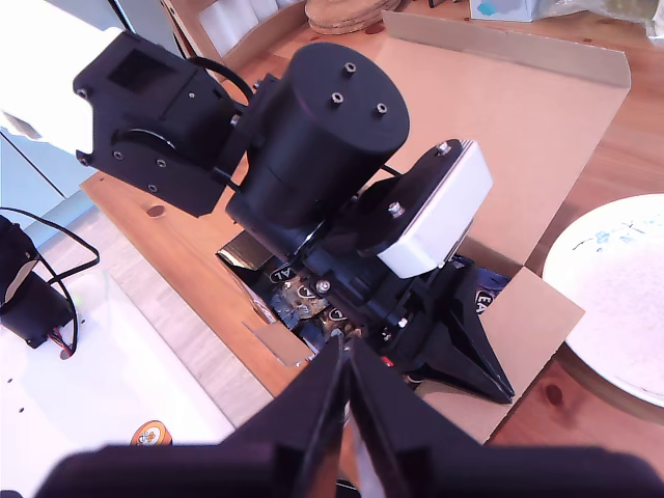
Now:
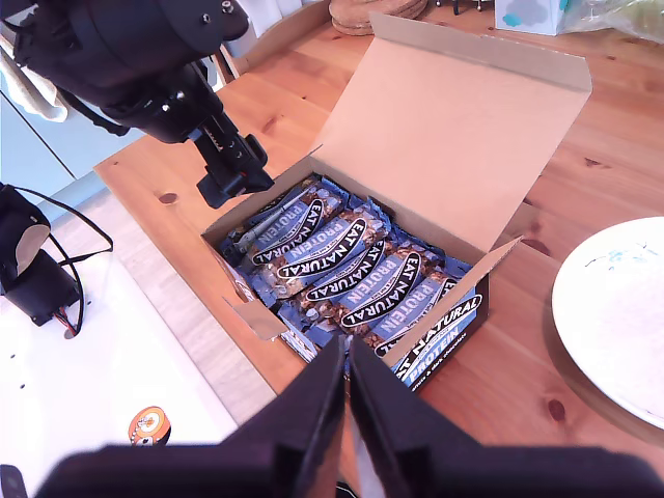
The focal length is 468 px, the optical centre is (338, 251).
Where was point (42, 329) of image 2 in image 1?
[37, 351]
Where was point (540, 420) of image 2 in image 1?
[537, 406]
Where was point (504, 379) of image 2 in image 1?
hidden
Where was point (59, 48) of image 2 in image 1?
moved
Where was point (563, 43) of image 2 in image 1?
[540, 28]
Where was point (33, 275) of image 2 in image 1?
[25, 298]
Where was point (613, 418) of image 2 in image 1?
[610, 399]
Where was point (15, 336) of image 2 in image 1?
[11, 360]
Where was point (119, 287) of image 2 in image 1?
[112, 304]
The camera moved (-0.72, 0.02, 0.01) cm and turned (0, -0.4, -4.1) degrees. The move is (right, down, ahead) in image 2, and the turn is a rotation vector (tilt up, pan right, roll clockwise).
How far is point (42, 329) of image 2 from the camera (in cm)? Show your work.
Same point in image 1: (37, 351)
Lens distortion: small
With the camera's turn undone = (37, 351) rotated by (0, 0.4, 4.1) degrees = (35, 329)
Disparity in x = 35 − 42 = -7 px, too small to triangulate
Estimated depth ≈ 52.9 cm
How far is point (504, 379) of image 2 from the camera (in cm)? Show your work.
Same point in image 1: hidden, so can't triangulate
Estimated depth ≈ 37.6 cm
